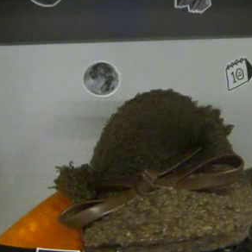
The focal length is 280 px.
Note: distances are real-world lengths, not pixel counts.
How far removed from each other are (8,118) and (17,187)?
4.19 inches

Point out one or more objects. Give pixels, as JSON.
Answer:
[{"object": "brown ribbon bow", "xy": [161, 181]}]

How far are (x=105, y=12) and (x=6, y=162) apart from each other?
0.259 metres

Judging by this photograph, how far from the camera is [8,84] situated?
29.8 centimetres

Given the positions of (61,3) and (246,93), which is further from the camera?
(246,93)

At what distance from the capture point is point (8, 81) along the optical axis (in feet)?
0.971

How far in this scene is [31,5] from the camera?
25.5 centimetres

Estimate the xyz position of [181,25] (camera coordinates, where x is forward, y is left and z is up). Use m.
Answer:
(0.284, -0.064, 0.125)

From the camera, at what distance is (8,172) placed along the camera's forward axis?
36.3 centimetres

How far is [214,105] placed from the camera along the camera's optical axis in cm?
34.0

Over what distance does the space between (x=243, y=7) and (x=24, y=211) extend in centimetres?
37.7

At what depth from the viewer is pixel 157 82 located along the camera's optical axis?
1.033 feet

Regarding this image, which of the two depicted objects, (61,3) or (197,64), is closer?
(61,3)

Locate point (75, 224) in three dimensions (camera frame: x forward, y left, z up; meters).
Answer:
(0.105, 0.019, -0.046)

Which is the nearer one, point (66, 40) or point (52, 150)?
point (66, 40)

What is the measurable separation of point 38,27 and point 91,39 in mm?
61

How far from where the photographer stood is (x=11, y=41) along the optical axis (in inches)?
10.73

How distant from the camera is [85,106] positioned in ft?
1.052
